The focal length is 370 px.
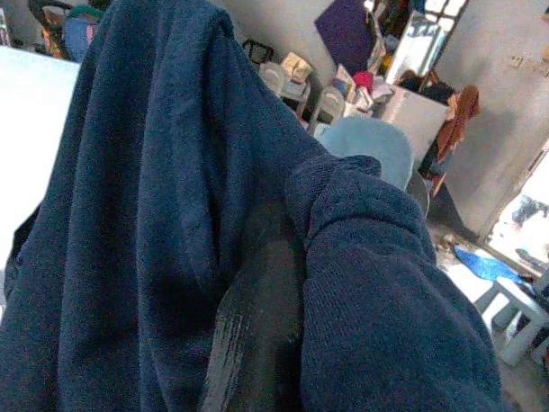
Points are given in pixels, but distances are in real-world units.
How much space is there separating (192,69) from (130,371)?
0.07 m

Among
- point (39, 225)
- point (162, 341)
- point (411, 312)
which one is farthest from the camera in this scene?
point (39, 225)

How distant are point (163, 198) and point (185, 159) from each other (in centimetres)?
1.0

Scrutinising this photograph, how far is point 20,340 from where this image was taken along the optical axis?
0.10 meters

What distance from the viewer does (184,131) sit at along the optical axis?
8.4cm

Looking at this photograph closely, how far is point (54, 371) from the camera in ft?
0.30

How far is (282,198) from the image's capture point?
0.09 meters

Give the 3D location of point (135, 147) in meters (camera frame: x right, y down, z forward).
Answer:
(-0.037, -0.016, 0.097)

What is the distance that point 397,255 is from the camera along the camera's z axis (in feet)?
0.20

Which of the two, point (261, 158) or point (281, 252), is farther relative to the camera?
point (261, 158)

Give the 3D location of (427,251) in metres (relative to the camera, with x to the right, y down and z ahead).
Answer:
(0.032, 0.009, 0.075)

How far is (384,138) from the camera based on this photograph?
3.657 feet

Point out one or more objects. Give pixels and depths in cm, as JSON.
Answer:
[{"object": "cloth", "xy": [157, 172], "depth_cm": 8.4}]

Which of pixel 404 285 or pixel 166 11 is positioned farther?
pixel 166 11

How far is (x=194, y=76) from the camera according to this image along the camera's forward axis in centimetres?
8.5

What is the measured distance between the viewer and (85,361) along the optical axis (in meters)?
0.09

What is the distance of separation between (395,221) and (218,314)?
37 mm

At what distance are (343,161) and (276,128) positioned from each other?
2.2 centimetres
